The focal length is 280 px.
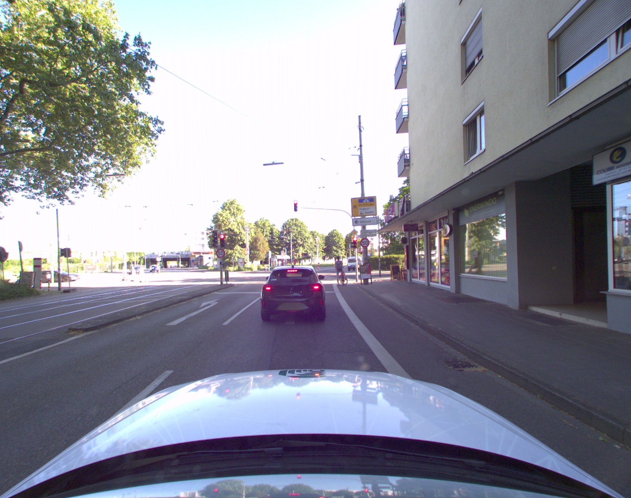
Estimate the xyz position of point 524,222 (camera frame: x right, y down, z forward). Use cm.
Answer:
(514, -62, 739)

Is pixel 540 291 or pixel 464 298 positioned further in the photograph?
pixel 464 298

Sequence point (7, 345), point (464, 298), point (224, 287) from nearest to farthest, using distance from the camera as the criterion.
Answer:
point (7, 345), point (464, 298), point (224, 287)

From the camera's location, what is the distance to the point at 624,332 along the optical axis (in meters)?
4.92

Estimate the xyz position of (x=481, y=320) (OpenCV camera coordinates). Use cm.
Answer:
(357, 155, 632)

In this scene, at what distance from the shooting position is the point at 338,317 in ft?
25.1

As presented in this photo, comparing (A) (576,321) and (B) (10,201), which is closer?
(A) (576,321)

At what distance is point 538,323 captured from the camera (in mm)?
5904

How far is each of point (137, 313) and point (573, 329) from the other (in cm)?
1008

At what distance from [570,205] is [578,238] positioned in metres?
0.84

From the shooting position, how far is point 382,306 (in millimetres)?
9451

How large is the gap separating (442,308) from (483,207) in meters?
3.62

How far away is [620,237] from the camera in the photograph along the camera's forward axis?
510 centimetres

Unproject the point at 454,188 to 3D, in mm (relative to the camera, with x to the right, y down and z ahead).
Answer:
(3663, -1571, 7884)

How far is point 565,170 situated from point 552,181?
361 millimetres

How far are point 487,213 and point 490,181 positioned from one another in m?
1.80

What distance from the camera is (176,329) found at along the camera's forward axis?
6.24 meters

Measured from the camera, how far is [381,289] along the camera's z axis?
13.6 metres

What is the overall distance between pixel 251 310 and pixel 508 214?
7.61 meters

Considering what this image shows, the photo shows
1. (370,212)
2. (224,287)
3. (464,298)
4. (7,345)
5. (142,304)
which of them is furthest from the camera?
(370,212)

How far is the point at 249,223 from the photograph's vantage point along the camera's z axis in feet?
199

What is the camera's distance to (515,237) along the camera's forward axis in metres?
7.47

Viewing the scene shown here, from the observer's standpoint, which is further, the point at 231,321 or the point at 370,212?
the point at 370,212
